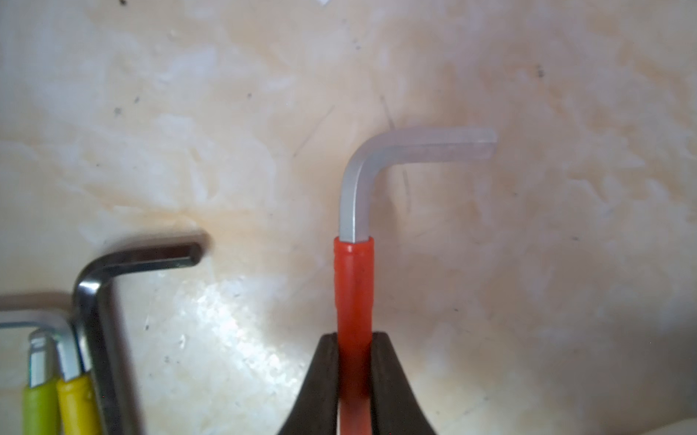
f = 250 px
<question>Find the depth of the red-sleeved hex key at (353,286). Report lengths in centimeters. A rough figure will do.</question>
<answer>8 centimeters</answer>
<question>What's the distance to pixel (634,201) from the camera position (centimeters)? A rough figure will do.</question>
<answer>13 centimeters</answer>
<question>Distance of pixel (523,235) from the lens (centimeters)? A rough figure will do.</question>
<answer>12 centimeters</answer>
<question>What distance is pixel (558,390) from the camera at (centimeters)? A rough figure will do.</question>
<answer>13 centimeters</answer>
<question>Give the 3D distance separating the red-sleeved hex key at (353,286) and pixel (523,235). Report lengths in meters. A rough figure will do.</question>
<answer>0.09 meters</answer>
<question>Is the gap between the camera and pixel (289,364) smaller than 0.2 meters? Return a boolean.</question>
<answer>True</answer>
